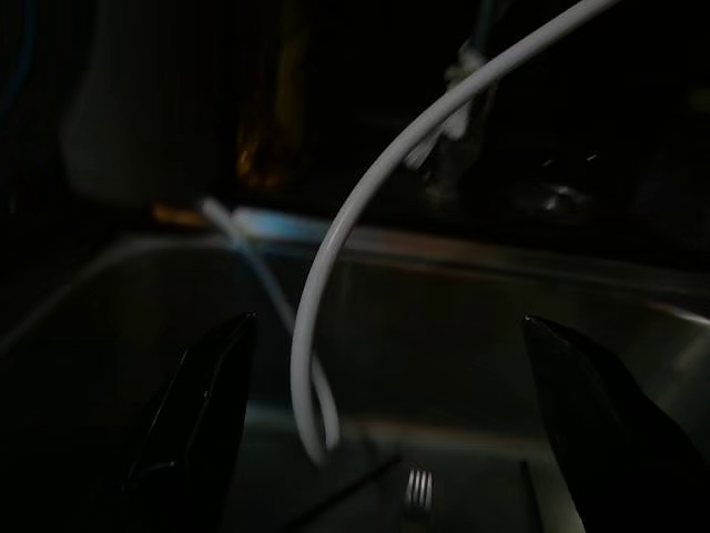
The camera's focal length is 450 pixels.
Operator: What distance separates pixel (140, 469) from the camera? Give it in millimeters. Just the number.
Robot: 61
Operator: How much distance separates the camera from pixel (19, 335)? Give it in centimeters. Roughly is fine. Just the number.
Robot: 25
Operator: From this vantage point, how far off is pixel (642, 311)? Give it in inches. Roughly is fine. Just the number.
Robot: 14
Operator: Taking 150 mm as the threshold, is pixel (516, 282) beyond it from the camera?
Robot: Yep
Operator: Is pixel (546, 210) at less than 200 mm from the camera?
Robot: Nope
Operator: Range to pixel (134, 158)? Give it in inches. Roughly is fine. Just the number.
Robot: 12
